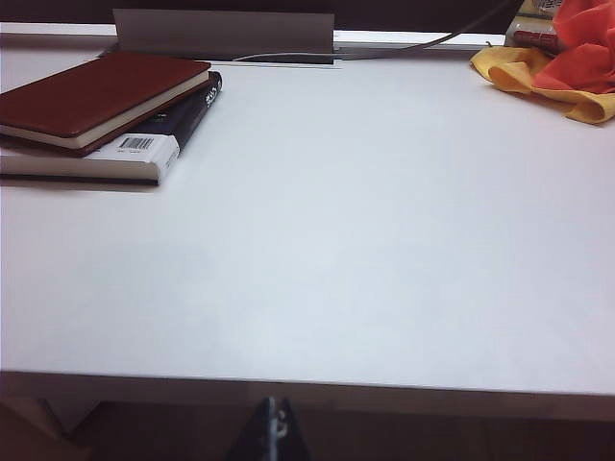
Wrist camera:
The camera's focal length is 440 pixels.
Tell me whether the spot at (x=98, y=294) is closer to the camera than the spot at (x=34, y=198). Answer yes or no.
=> Yes.
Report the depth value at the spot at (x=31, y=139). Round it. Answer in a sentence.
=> Its depth is about 15 inches.
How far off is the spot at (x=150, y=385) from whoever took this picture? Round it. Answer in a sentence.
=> It's about 9 inches away.
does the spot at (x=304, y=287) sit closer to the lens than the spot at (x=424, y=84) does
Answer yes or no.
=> Yes.
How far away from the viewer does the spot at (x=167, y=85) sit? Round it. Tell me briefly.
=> Maybe 18 inches.
